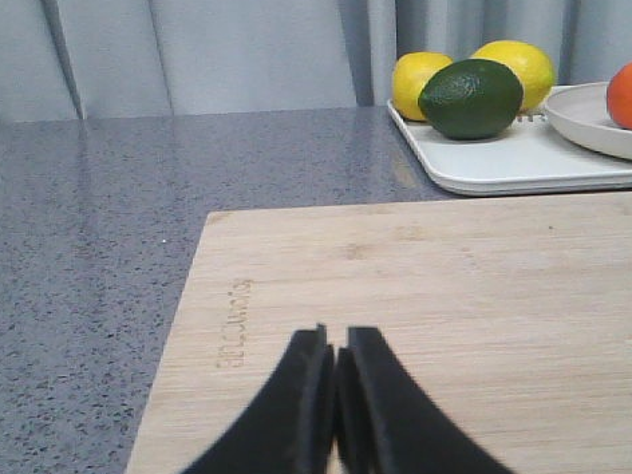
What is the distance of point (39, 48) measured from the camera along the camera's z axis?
0.637 meters

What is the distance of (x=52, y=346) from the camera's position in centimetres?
29.3

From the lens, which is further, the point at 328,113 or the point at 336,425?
the point at 328,113

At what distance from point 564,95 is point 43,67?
490 millimetres

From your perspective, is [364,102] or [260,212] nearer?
[260,212]

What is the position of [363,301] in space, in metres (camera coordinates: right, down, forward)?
(0.020, 0.028, 0.282)

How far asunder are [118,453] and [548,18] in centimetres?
61.7

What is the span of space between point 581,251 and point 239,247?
17.1 cm

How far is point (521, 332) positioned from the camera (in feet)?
0.838

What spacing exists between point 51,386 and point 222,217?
0.141 metres

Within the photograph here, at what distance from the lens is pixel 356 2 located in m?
0.655

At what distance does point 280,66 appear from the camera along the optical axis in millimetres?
666

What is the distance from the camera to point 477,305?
276 mm

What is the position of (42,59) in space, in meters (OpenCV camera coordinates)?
(-0.264, -0.171, 0.642)

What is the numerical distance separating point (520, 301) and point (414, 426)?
20.5cm

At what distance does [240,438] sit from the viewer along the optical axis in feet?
0.271

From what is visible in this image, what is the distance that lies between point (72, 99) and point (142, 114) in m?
0.069

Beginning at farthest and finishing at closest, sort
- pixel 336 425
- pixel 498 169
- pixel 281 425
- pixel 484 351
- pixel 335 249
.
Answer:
pixel 498 169
pixel 335 249
pixel 484 351
pixel 336 425
pixel 281 425

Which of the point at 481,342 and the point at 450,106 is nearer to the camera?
the point at 481,342

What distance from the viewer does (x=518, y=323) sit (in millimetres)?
261

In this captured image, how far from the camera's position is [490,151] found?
1.684ft

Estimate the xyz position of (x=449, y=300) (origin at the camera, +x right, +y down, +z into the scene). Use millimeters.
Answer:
(57, 27, 280)

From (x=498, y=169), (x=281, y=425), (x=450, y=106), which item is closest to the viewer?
(x=281, y=425)
